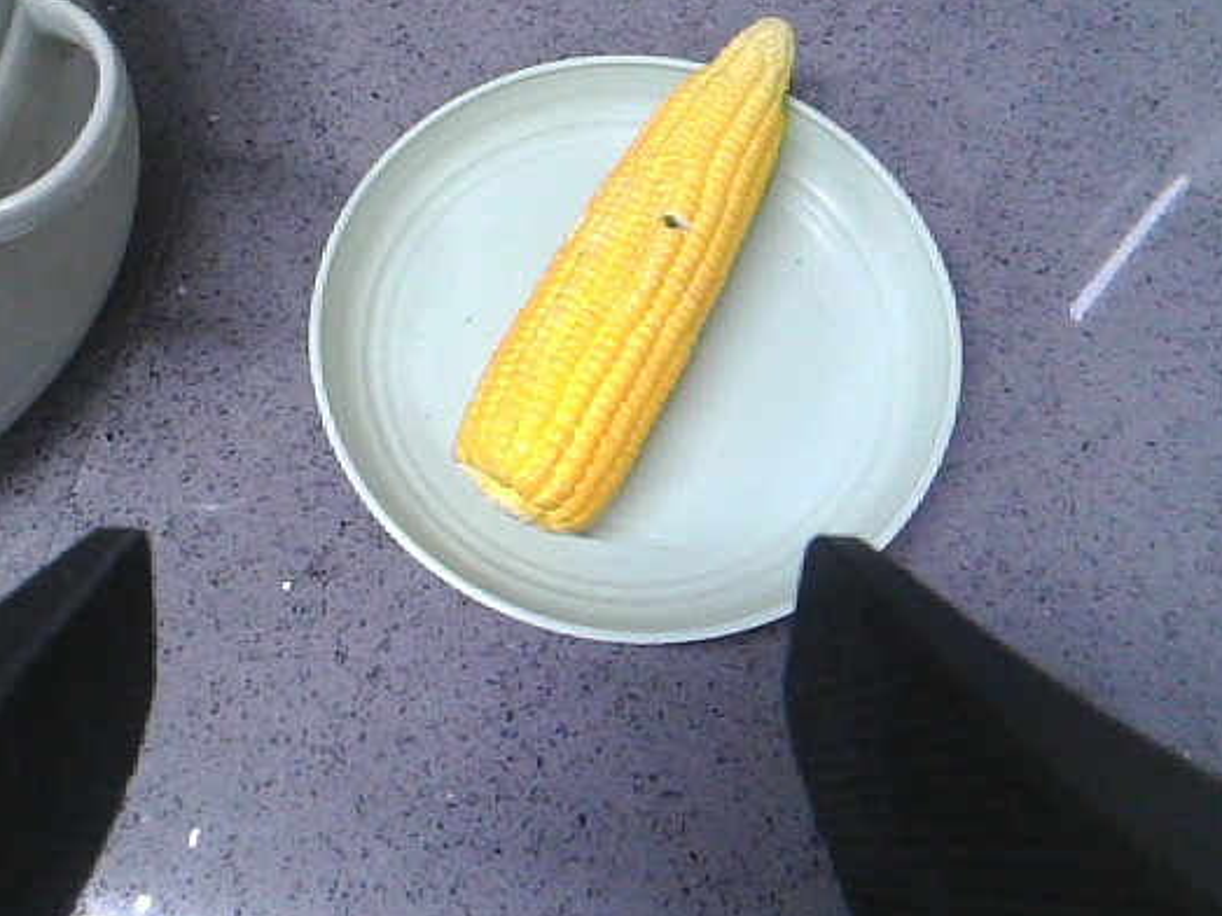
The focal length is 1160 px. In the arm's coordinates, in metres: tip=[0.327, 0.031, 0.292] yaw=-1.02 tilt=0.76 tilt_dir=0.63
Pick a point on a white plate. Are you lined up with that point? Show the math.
White plate: pixel (804, 424)
Spot straight below the gripper: (526, 744)
Error right in the picture ≈ 0.086 m
Error up in the picture ≈ 0.093 m
Picture right, in the arm's axes = (cos(yaw), sin(yaw)) = (cos(-1.02), sin(-1.02)) = (0.523, -0.852)
Picture up, in the arm's axes = (-sin(yaw), cos(yaw)) = (0.852, 0.523)
Move = error right × picture right + error up × picture up = 0.086 × (0.523, -0.852) + 0.093 × (0.852, 0.523) = (0.124, -0.025) m
Target = tip + move = (0.327, 0.031) + (0.124, -0.025) = (0.451, 0.006) m
Distance to move = √(0.124² + (-0.025)²) = 0.126 m
Lined up (within 0.02 m)? 0.126 ≥ 0.02, so no
